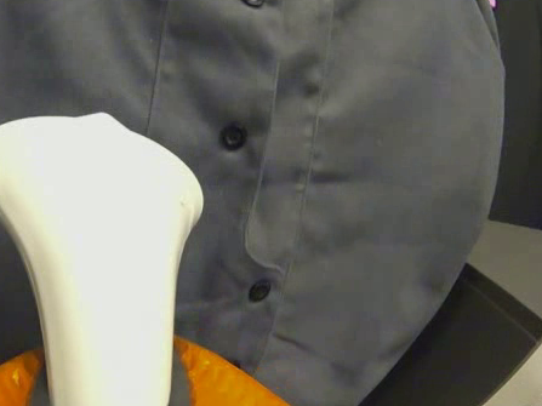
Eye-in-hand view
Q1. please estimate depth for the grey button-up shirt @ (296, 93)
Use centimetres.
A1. 24.9

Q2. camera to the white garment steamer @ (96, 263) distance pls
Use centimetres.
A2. 10.6

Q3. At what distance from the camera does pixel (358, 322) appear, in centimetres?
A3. 31.4

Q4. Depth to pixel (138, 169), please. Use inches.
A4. 5.0

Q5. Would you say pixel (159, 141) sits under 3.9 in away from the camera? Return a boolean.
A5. False

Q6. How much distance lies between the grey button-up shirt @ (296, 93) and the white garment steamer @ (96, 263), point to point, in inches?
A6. 7.4

